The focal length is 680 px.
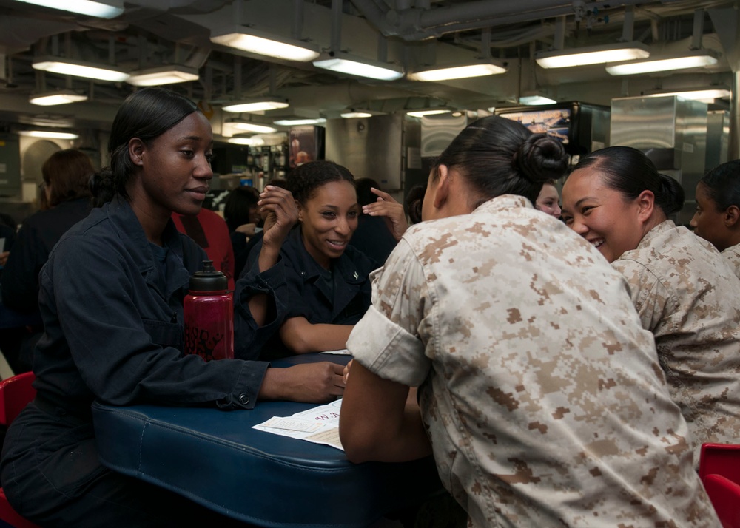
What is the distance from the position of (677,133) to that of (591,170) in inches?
170

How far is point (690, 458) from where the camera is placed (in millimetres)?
1262

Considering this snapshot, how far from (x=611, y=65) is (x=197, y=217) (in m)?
4.85

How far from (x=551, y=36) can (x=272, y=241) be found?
7567 mm

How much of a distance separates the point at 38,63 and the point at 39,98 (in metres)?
2.70

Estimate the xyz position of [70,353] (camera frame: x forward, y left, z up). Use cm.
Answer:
(177, 77, -23)

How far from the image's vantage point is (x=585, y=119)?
21.4 ft

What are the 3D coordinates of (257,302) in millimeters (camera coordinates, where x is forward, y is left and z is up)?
(2289, 375, -127)

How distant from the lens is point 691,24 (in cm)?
827

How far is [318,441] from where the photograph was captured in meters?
1.41

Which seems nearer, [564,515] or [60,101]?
[564,515]

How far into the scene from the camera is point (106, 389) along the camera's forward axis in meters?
1.59

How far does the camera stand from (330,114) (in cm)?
1184

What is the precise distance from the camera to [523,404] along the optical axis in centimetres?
116

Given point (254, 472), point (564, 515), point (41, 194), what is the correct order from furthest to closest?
point (41, 194)
point (254, 472)
point (564, 515)

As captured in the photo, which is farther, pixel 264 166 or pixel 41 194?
pixel 264 166

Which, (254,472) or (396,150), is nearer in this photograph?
(254,472)

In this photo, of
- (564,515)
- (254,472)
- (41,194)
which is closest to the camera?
(564,515)

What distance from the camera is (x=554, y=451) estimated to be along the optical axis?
115 centimetres

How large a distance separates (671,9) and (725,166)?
4.18 meters

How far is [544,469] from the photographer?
45.6 inches

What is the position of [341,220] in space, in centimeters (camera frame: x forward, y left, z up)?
(305, 13, 20)

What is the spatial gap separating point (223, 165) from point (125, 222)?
1140 centimetres
